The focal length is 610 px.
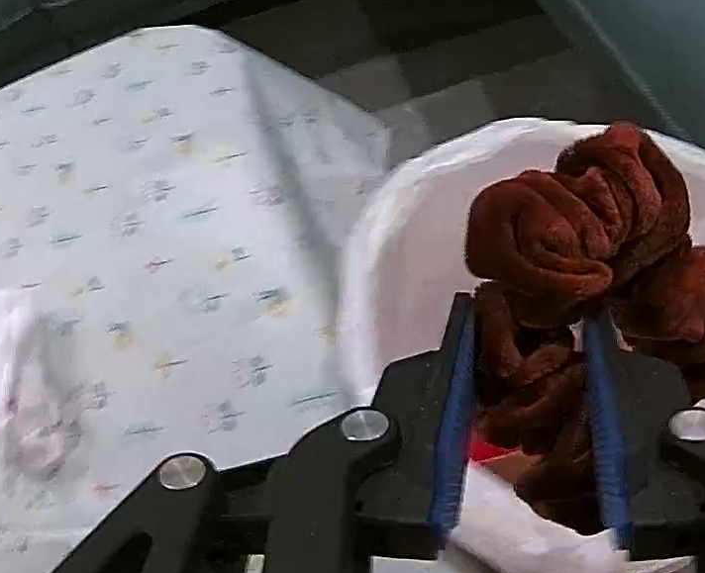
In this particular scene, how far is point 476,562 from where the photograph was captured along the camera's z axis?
275mm

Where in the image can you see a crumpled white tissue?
[26, 380]

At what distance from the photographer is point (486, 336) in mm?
111

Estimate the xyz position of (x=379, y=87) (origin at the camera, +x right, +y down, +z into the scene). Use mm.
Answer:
(39, -324, 964)

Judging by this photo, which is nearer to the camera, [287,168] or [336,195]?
[287,168]

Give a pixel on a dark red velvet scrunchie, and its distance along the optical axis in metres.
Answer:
(583, 236), 0.107 metres

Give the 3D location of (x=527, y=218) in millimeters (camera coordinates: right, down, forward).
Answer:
(32, -12, 107)

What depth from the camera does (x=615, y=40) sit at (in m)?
0.558

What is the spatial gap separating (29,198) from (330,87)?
2.224ft

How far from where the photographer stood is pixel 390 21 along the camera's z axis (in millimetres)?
1029

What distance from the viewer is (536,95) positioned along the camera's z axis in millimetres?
923

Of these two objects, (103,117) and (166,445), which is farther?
(103,117)

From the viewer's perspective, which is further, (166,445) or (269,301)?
(269,301)

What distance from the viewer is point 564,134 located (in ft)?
1.059

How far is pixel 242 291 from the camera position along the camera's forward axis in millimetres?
335

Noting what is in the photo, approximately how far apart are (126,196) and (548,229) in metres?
0.329

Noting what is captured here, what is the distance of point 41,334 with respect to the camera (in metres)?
0.341

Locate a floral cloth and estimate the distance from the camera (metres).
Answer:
(60, 201), 0.381 metres

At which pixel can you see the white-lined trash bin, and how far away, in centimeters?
[377, 259], 29.9 centimeters

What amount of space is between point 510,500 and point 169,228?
243mm
